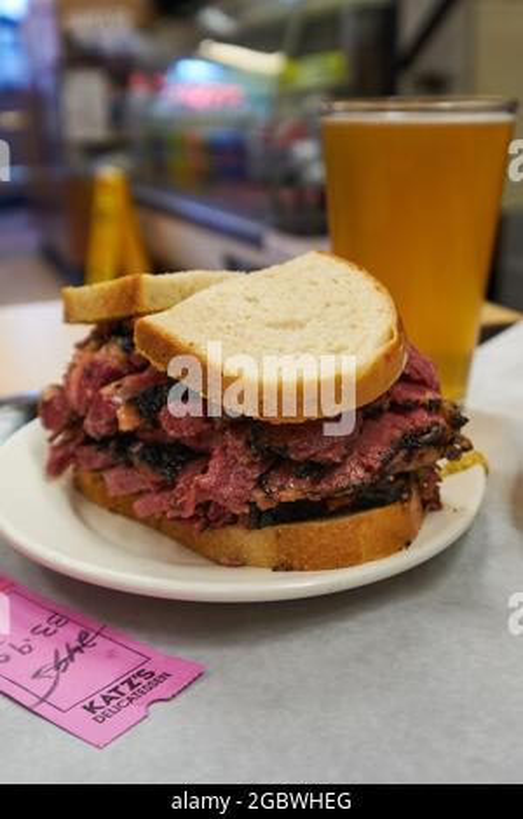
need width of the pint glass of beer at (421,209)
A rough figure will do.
8 cm
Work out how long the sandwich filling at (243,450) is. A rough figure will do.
15 cm
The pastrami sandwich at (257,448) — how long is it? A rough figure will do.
15 cm
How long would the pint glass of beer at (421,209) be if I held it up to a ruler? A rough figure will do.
14 cm
